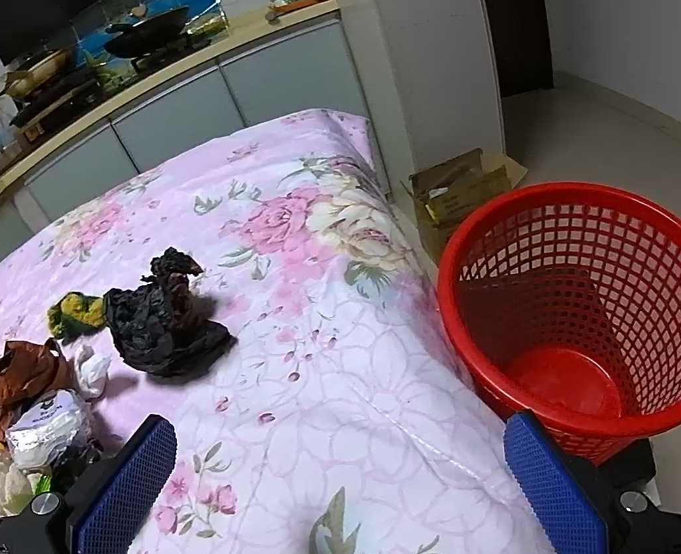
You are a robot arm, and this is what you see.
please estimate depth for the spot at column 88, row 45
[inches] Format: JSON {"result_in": 47.8}
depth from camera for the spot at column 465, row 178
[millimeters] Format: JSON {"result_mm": 1046}
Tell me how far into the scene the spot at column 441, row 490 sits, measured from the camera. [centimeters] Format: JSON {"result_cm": 14.0}
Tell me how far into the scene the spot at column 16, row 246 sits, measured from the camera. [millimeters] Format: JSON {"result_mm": 962}
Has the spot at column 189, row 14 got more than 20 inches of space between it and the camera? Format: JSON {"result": true}
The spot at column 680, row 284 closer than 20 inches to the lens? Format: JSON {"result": true}
